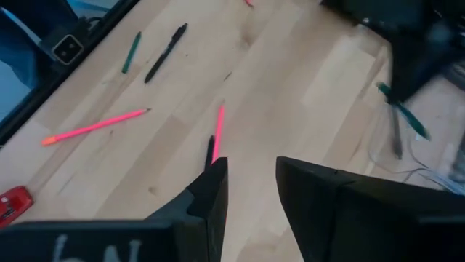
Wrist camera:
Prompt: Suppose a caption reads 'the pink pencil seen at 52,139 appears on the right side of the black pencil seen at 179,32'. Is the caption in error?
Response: Yes.

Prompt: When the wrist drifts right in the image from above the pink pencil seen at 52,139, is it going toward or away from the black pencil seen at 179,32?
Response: Toward.

